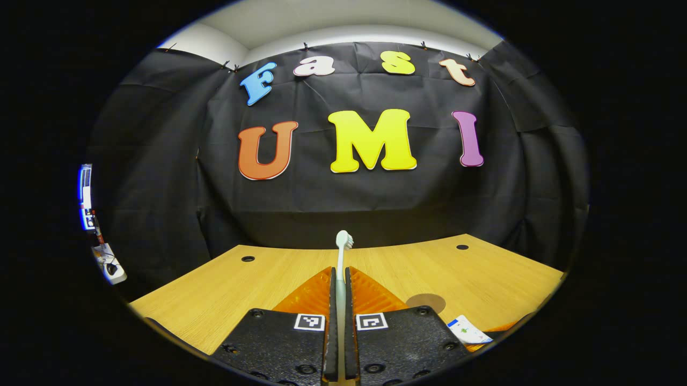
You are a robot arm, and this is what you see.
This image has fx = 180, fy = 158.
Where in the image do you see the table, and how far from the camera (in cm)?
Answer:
(226, 289), 31.1 cm
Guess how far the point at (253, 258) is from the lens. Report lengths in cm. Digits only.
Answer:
53.0
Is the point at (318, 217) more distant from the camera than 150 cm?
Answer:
no
